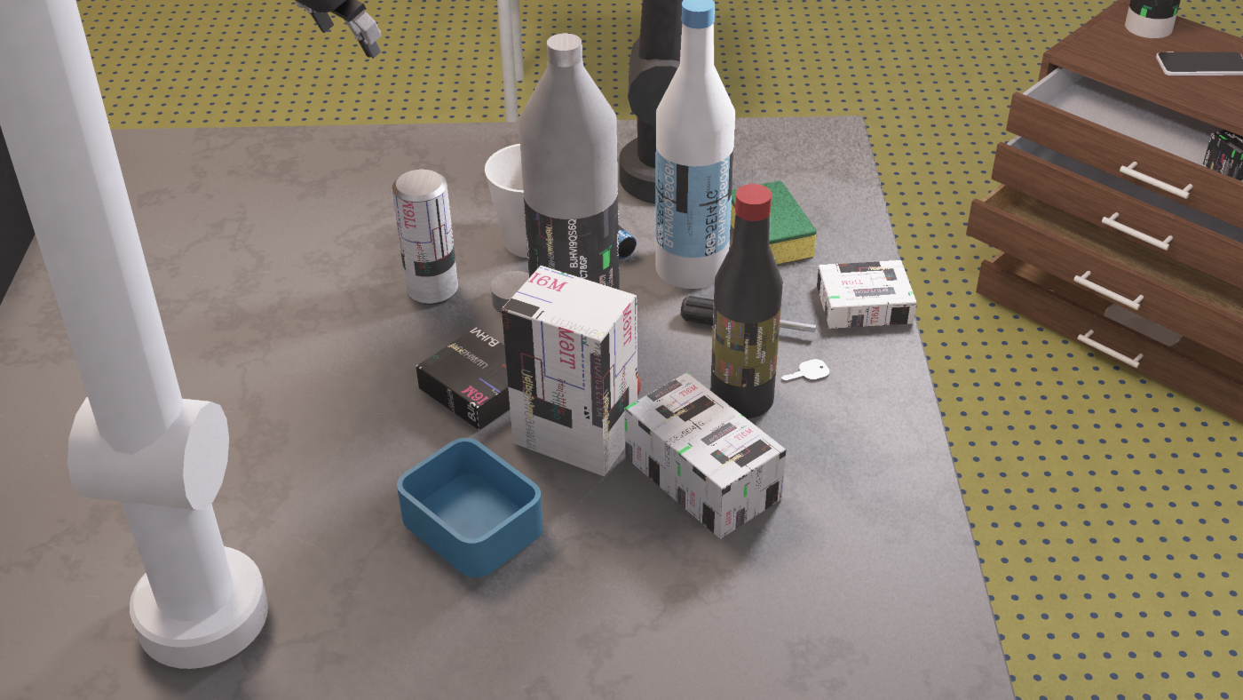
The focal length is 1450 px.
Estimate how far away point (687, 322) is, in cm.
145.0
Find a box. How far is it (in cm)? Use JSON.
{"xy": [704, 454], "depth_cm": 122.2}
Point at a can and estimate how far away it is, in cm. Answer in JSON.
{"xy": [425, 235], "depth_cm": 141.5}
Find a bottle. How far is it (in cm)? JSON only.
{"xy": [693, 160], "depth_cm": 138.8}
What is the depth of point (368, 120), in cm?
348.9
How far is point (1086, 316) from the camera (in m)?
2.772
